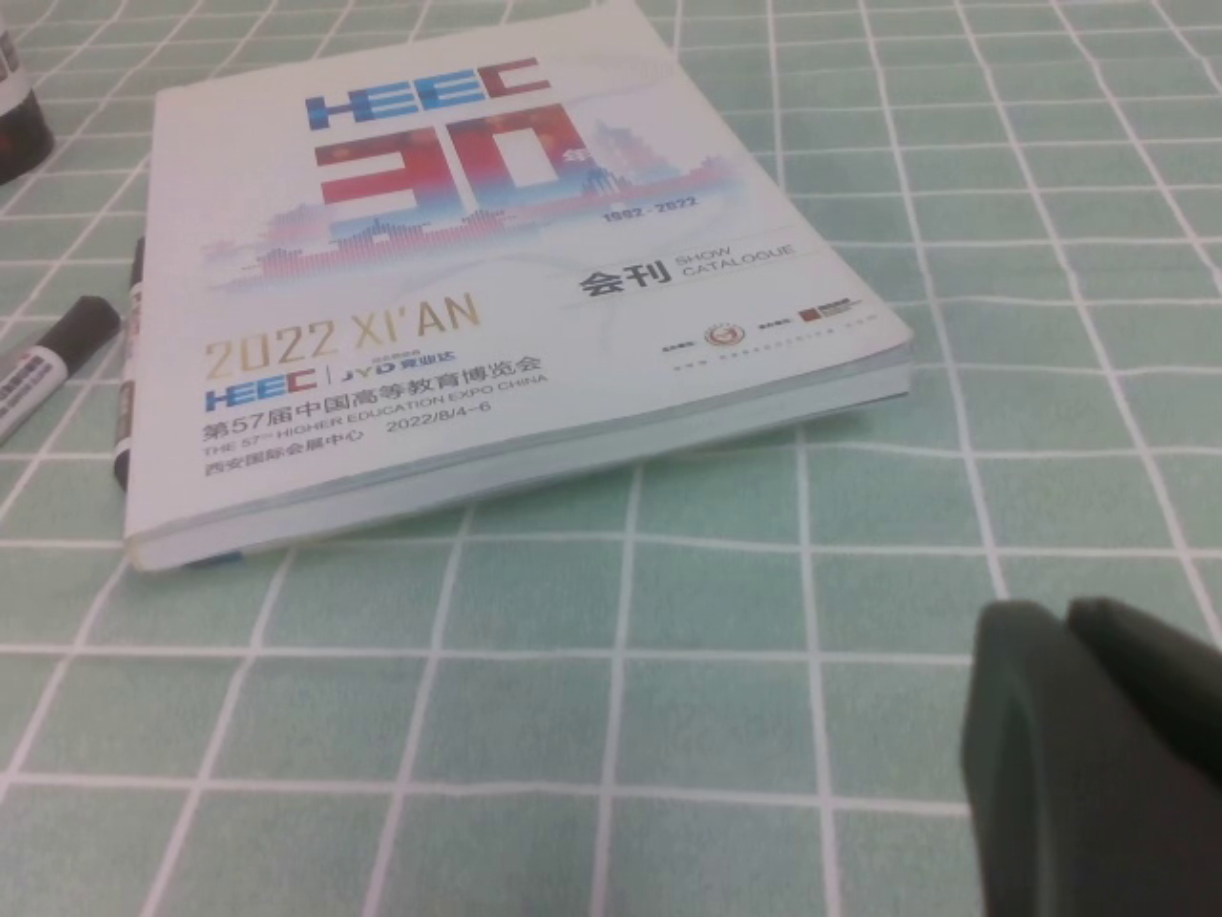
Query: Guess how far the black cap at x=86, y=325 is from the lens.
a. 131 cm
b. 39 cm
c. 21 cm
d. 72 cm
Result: b
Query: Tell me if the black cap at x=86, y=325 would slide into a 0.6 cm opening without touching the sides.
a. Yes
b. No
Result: b
